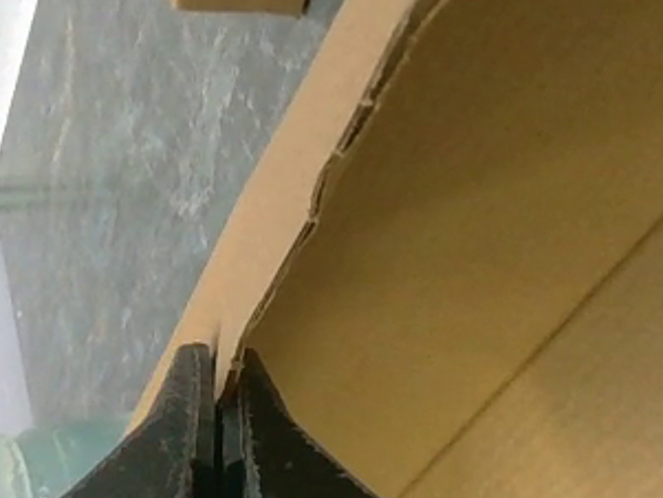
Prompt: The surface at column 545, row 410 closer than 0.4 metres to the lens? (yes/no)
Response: Yes

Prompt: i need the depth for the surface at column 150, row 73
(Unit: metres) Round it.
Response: 0.45 metres

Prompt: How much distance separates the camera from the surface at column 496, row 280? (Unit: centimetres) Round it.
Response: 20 centimetres

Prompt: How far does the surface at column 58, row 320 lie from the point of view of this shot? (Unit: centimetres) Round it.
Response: 66 centimetres

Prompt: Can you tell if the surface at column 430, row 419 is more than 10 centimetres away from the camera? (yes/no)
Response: Yes

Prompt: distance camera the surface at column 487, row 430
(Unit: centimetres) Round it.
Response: 23 centimetres

